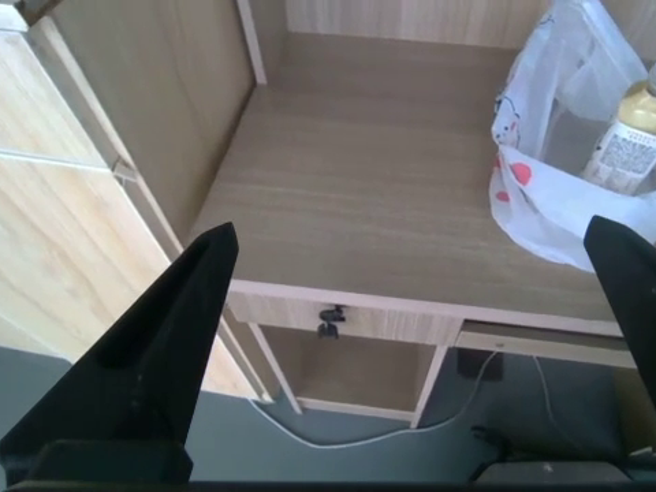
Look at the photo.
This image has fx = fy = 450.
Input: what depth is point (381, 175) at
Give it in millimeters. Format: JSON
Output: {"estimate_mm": 548}
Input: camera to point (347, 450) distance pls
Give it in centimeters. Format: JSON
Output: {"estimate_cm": 102}
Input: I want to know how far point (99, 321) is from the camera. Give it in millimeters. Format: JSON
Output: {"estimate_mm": 791}
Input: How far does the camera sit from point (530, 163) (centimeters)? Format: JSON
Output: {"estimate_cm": 44}
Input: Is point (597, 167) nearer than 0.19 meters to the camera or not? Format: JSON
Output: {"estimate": false}
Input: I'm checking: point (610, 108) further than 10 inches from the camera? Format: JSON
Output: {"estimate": true}
